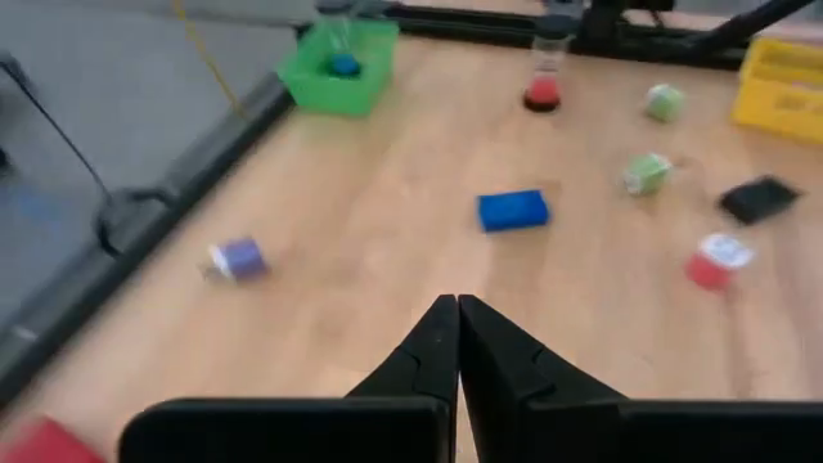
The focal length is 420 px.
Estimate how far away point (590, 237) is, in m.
0.379
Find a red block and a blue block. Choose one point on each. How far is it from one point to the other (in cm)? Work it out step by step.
Red block: at (49, 444), depth ≈ 26.6 cm
Blue block: at (516, 210), depth ≈ 38.3 cm
Offset across the image ≈ 36.4 cm
Depth offset = 38.3 - 26.6 = 11.7 cm
Total distance = √(offset across the image² + depth offset²) = √(36.4² + 11.7²) = 38.2 cm
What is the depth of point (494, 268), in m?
0.362
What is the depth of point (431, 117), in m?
0.509
